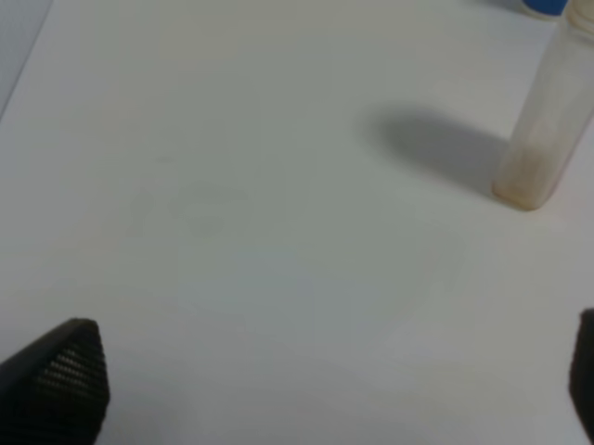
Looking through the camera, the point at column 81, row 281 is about 35.7 centimetres away.
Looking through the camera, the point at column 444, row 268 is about 35.8 centimetres away.
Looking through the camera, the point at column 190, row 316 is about 33.9 centimetres away.
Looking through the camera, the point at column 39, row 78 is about 48.7 centimetres away.
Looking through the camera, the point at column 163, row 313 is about 34.1 centimetres away.
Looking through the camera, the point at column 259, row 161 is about 42.2 centimetres away.
